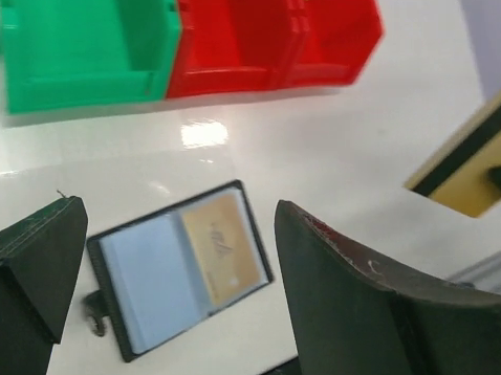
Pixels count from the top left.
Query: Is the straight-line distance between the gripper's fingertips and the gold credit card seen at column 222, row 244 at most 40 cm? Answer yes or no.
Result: yes
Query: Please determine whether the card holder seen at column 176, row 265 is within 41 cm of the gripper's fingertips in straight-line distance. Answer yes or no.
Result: yes
